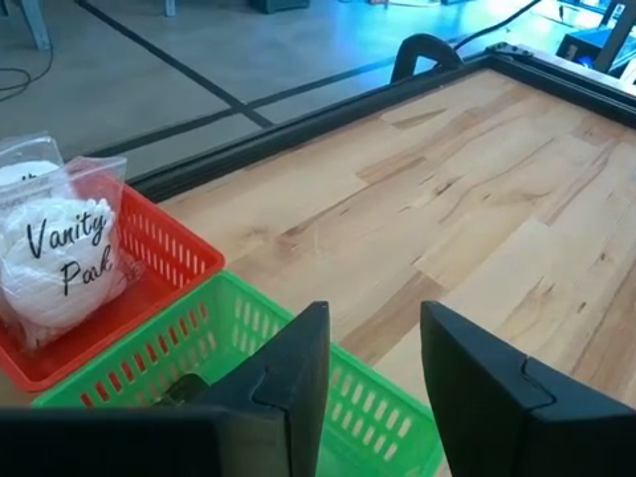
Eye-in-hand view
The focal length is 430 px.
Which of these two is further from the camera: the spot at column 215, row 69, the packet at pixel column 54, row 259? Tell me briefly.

Probably the spot at column 215, row 69.

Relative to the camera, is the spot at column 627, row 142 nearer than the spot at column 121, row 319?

Nope

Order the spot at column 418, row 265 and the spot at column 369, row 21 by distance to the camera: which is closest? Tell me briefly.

Should be the spot at column 418, row 265.

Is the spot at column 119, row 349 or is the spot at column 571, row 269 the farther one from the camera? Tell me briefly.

Looks like the spot at column 571, row 269.

